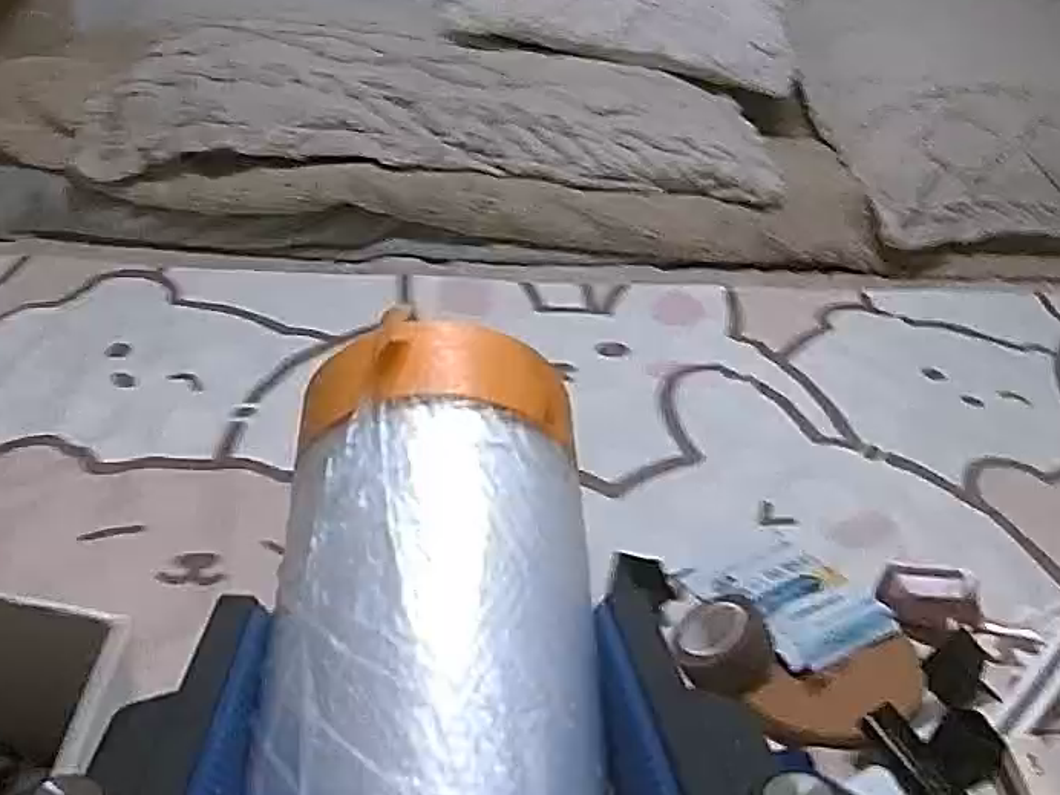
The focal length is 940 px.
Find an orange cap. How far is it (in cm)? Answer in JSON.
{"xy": [411, 357], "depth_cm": 12.4}
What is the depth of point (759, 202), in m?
0.85
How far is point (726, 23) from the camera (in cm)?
93.8
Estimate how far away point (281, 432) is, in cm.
58.6
